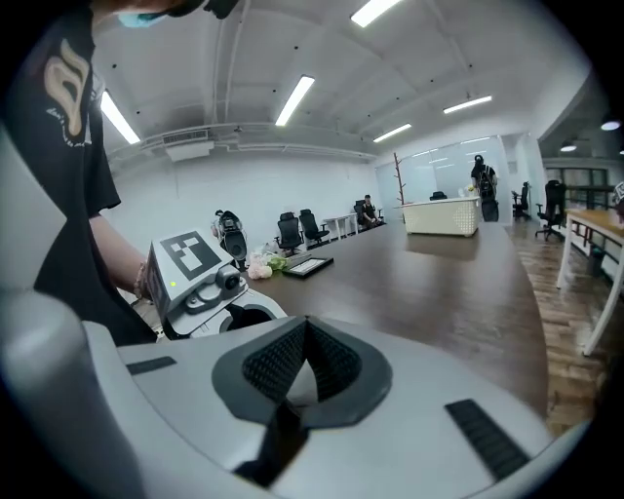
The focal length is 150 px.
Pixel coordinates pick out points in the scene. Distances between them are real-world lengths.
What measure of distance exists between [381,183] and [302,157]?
3.081 m

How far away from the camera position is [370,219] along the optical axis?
413.8cm

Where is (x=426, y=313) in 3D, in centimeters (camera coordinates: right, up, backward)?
(18.2, -10.6, -18.3)

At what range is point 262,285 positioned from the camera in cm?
44.1

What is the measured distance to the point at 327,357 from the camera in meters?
0.077

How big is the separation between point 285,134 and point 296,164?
87.8 centimetres

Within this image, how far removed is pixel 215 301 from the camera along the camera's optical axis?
0.135 meters

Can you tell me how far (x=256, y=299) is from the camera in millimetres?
176

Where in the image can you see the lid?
(297,385)

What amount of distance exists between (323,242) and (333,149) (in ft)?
9.362

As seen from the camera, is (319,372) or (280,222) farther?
(280,222)

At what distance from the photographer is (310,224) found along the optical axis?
396.9 centimetres

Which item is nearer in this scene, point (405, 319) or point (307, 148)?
point (405, 319)

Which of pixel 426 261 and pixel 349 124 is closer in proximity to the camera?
pixel 426 261

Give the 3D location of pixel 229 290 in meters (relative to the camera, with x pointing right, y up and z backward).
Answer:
(-0.092, -0.052, -0.152)

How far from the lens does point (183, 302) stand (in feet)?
0.364

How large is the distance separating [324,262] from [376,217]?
4.385m

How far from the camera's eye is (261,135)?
10.324 feet
